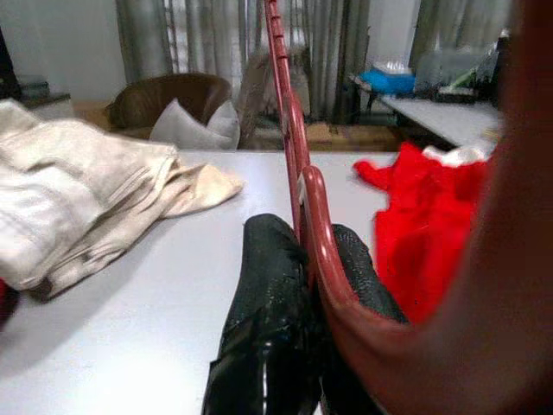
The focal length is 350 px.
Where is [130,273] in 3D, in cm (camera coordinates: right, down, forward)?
(-14.6, 6.8, 35.4)

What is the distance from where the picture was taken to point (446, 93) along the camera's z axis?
3.937 ft

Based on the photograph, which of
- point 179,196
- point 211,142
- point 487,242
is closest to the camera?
point 487,242

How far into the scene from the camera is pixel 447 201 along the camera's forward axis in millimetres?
401

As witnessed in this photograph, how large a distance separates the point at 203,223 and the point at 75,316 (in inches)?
7.27

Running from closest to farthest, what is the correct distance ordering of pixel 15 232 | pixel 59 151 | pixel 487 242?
1. pixel 487 242
2. pixel 15 232
3. pixel 59 151

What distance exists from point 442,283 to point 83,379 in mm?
265

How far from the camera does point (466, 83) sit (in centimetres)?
129.3

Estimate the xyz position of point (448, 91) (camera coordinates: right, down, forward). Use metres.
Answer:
(0.602, -0.397, 1.213)

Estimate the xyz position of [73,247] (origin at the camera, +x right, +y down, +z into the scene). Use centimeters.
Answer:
(-19.3, 4.0, 33.5)

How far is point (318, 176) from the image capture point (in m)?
0.09

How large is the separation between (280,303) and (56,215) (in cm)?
31.0

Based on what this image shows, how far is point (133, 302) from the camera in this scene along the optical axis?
1.043 ft

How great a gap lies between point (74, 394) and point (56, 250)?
0.417 ft

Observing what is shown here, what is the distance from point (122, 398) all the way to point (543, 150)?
26.8 cm

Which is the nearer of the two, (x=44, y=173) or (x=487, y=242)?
(x=487, y=242)

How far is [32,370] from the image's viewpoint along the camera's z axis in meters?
0.25

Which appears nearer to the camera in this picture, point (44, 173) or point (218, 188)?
point (44, 173)

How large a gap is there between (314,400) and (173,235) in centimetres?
37.7

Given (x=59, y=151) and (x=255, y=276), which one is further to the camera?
(x=59, y=151)

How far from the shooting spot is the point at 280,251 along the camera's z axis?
7.5 cm

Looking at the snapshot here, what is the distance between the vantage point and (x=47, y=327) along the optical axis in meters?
0.29

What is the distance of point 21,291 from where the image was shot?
327 mm
